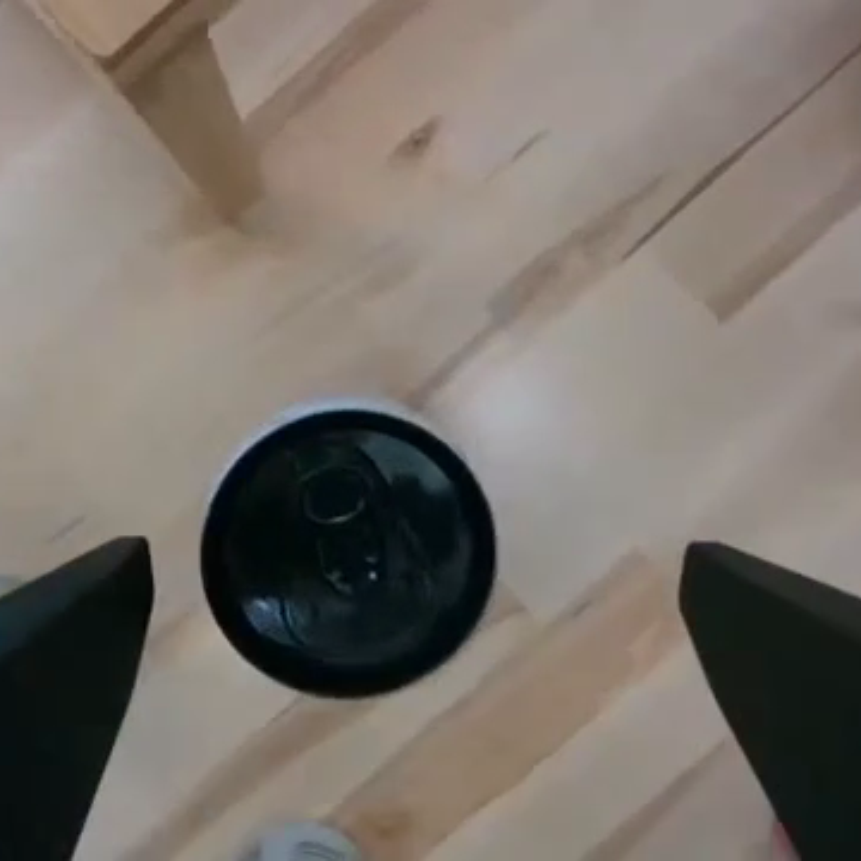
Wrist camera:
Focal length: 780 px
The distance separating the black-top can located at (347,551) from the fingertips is 3.3 centimetres.
